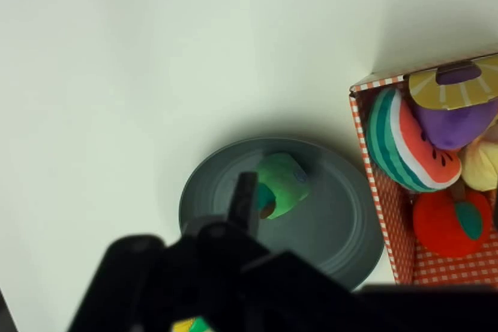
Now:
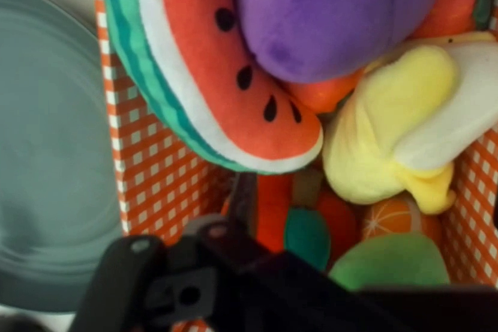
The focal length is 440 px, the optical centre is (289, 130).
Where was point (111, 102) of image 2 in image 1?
[372, 181]
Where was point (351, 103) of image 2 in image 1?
[475, 151]
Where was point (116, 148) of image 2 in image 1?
[376, 198]
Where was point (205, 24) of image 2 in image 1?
[418, 142]
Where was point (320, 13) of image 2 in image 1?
[462, 125]
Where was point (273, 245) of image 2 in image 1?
[453, 222]
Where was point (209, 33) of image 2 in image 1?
[420, 144]
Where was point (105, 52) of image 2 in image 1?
[367, 162]
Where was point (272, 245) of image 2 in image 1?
[452, 222]
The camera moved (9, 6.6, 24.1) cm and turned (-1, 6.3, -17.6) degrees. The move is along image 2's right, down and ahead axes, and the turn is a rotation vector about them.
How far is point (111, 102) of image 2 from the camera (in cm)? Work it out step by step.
Same point in image 1: (372, 181)
Lens distortion: small
Corrected for the turn = (372, 181) rotated by (1, -6.3, 17.6) degrees = (306, 188)
Disparity in x = 306 − 111 = 195 px
Pixels from centre = 306 − 289 = 17 px
Depth = (focal length × move right − pixels from centre × move ahead) / disparity = (440 × 9 − 17 × 24.1) / 195 = (3960 − 409.7) / 195 = 3550.3 / 195 = 18.2 cm
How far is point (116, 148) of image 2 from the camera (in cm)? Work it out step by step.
Same point in image 1: (376, 198)
Lens distortion: small
Corrected for the turn = (376, 198) rotated by (1, -6.3, 17.6) degrees = (304, 205)
Disparity in x = 304 − 116 = 188 px
Pixels from centre = 304 − 289 = 15 px
Depth = (focal length × move right − pixels from centre × move ahead) / disparity = (440 × 9 − 15 × 24.1) / 188 = (3960 − 361.5) / 188 = 3598.5 / 188 = 19.1 cm
